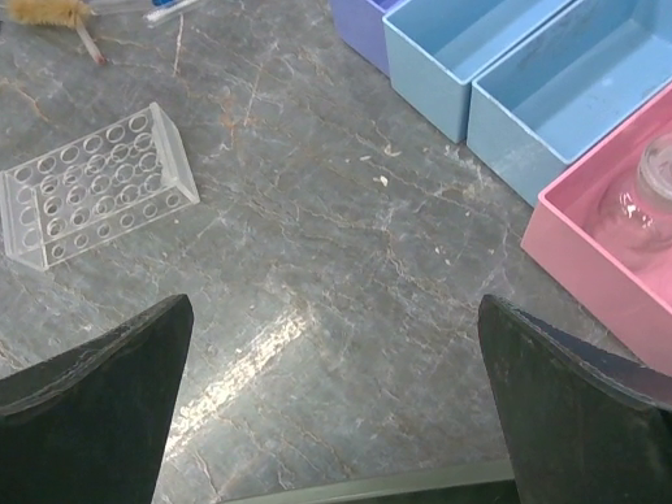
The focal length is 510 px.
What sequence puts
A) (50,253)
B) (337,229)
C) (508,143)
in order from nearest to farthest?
(508,143) → (337,229) → (50,253)

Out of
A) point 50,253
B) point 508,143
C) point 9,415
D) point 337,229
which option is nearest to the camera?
point 9,415

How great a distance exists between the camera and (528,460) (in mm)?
113

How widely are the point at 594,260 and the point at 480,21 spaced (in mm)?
225

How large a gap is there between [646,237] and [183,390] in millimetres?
288

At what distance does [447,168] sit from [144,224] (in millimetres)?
226

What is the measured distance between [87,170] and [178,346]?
288 millimetres

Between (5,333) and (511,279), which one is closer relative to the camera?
(511,279)

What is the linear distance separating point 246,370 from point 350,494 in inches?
4.66

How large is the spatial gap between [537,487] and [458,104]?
0.250 m

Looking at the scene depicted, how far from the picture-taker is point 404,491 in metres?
0.232

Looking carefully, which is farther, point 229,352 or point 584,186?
point 229,352

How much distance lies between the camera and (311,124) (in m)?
0.386

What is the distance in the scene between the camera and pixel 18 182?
1.235 feet

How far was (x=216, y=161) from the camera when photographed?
390mm

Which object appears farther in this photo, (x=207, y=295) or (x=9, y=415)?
(x=207, y=295)

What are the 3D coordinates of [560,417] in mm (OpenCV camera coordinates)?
(43, 32, 97)

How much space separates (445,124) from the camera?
34.6 cm

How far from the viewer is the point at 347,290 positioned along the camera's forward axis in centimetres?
33.6

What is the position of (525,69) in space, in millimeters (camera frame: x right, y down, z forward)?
(121, -116, 317)

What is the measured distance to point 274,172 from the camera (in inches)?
14.85

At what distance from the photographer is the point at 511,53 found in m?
0.290

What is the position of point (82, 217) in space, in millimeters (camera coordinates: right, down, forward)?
(-184, -25, 369)
